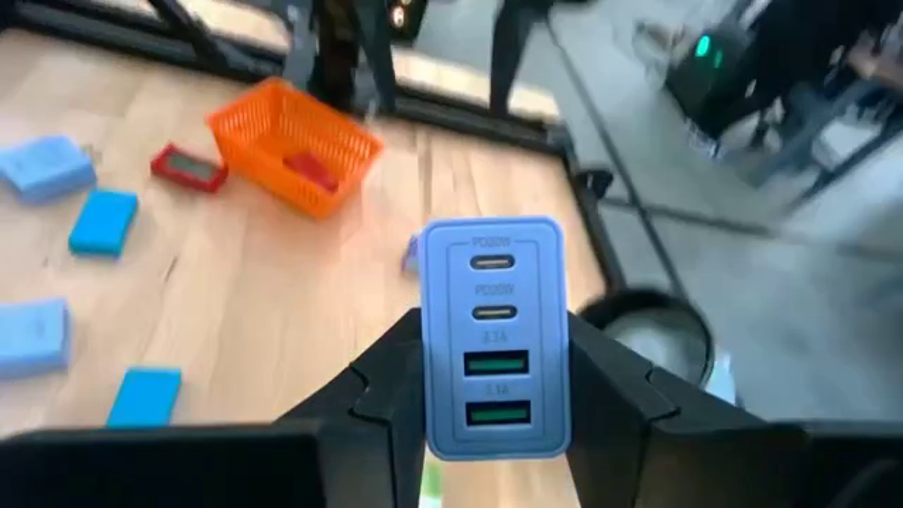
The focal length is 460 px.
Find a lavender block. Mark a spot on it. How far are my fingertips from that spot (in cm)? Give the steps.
Where the fingertips would meet: at (493, 328), depth: about 10.9 cm
Lavender block: at (494, 336), depth: about 8.6 cm
Forward = object depth - fingertip depth = 8.6 - 10.9 = -2.3 cm
Right of the fingertips: about -0.2 cm
Down from the fingertips: about -0.2 cm
Straight-line distance = sqrt(forward^2 + right^2 + down^2) = sqrt((-2.3)^2 + (-0.2)^2 + (-0.2)^2) = 2.3 cm
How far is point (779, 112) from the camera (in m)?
3.088
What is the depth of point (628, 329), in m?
0.362
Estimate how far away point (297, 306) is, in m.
0.420
